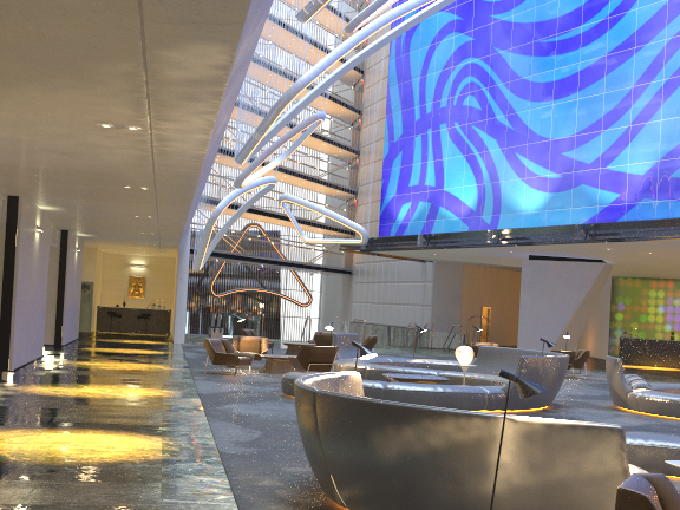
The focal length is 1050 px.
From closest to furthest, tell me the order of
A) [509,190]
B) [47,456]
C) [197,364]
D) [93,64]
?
[93,64] → [47,456] → [197,364] → [509,190]

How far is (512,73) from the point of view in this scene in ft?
131

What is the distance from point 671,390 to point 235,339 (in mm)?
10716

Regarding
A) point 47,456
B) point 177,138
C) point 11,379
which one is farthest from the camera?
point 11,379

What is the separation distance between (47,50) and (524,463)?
4.71 metres

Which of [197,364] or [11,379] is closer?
[11,379]

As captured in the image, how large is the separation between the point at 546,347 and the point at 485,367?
19132mm

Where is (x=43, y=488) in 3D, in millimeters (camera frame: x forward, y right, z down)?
(8771, -2455, 1936)

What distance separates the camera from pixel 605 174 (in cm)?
3466

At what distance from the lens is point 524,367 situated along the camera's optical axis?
1754 centimetres

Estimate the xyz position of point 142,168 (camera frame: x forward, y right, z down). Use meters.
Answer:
(15.27, -2.82, -1.23)

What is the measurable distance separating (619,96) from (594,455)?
29561 mm

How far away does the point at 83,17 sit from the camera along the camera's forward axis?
7.13 metres

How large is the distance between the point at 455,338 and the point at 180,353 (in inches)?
802

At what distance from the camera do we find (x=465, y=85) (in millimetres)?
42861

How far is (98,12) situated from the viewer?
22.9 feet

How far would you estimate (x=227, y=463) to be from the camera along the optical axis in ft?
34.5

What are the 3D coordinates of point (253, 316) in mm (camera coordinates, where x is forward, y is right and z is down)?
(45393, -3722, 2686)

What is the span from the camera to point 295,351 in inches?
1299

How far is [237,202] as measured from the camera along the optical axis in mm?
54156

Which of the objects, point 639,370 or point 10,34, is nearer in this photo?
point 10,34

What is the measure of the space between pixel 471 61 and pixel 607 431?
1469 inches
